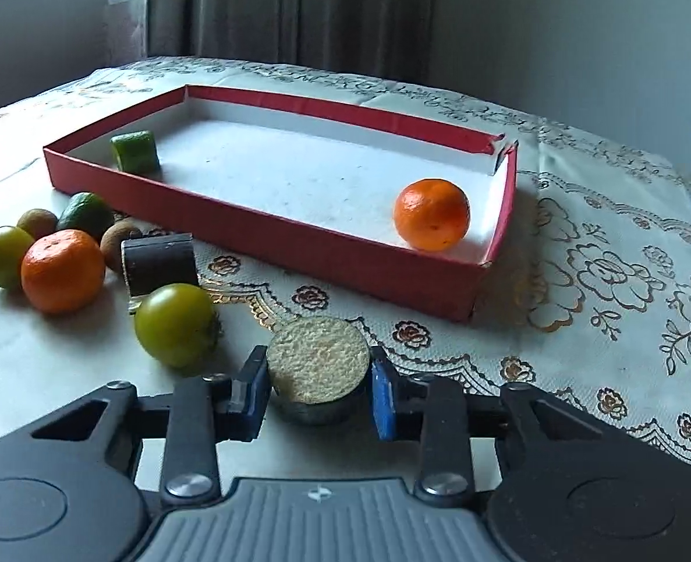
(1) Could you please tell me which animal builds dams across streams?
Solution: The beaver
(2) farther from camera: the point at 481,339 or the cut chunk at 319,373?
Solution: point at 481,339
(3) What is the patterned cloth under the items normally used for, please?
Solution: Covering and protecting a table
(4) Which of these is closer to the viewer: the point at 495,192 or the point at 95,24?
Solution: point at 495,192
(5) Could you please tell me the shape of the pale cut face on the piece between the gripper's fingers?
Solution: Round, like a disc
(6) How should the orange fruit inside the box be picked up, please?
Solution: Gently, without squeezing it hard
